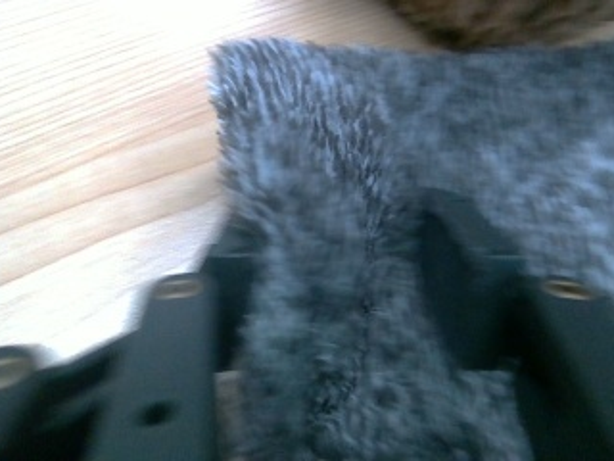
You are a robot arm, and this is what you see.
**Could you figure out which of point (574, 87) and point (467, 235) is farther away?**
point (574, 87)

**Is point (405, 33) or point (100, 254) the nearer one?**
point (100, 254)

**Between point (208, 177) and point (350, 125), what's closest to the camera?**
point (350, 125)

**How much distance separates the camera from point (471, 229)?**
approximately 0.082 meters

**Taking depth into account, what's the distance between point (350, 125) and point (100, 254)?**
approximately 0.072 meters

